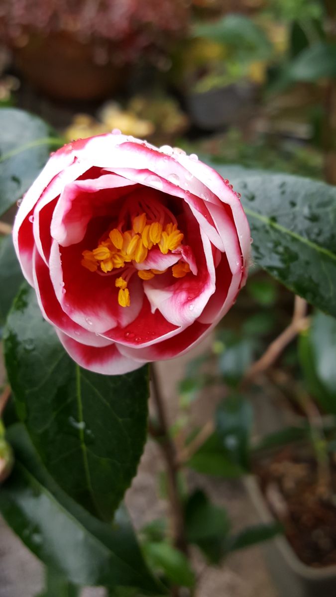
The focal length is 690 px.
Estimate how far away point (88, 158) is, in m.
0.17
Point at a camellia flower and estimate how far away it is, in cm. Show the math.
Location: (131, 250)
Endpoints: (67, 145), (190, 346)
Size in pixels = sqrt((190 - 67)^2 + (346 - 145)^2) = 236 px
Physical size: about 6.4 cm
Depth = focal length * physical size / size in pixels = 690 * 6.4 / 236 = 18.7 cm
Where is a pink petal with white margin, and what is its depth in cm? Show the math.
Location: (223, 196)
Endpoints: (181, 154), (249, 253)
Size in pixels = sqrt((249 - 181)^2 + (253 - 154)^2) = 120 px
Physical size: about 3.0 cm
Depth = focal length * physical size / size in pixels = 690 * 3.0 / 120 = 17.2 cm
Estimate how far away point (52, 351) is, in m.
0.21
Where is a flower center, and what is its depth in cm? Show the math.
Location: (136, 248)
Endpoints: (90, 271), (176, 222)
Size in pixels = sqrt((176 - 90)^2 + (271 - 222)^2) = 99 px
Physical size: about 2.8 cm
Depth = focal length * physical size / size in pixels = 690 * 2.8 / 99 = 19.5 cm
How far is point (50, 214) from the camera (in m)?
0.18
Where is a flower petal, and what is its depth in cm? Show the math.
Location: (98, 357)
Endpoints: (60, 341), (138, 368)
Size in pixels = sqrt((138 - 60)^2 + (368 - 341)^2) = 83 px
Physical size: about 2.3 cm
Depth = focal length * physical size / size in pixels = 690 * 2.3 / 83 = 19.1 cm
